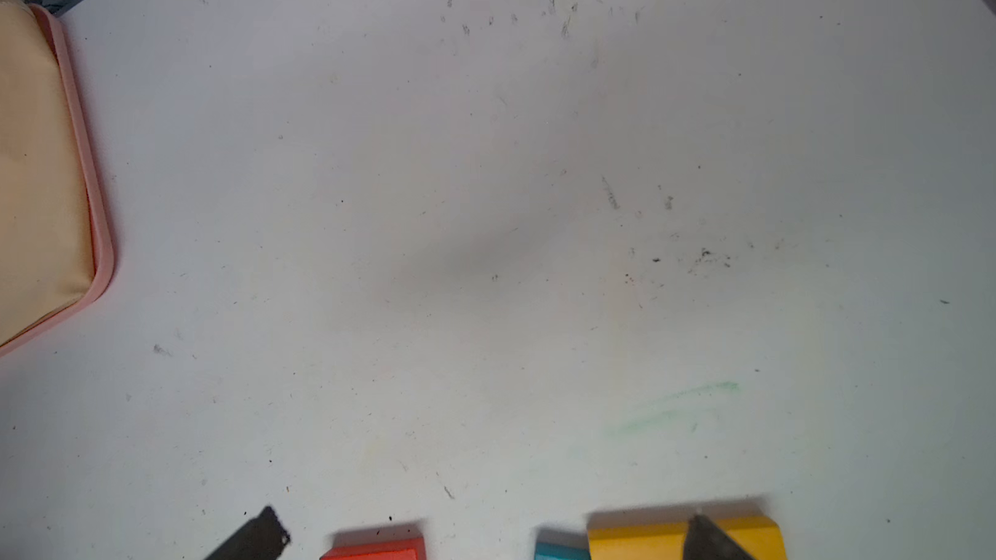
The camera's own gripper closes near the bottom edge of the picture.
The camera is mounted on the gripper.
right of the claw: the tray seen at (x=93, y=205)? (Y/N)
N
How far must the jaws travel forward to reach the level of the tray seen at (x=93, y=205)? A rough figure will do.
Close to 25 centimetres.
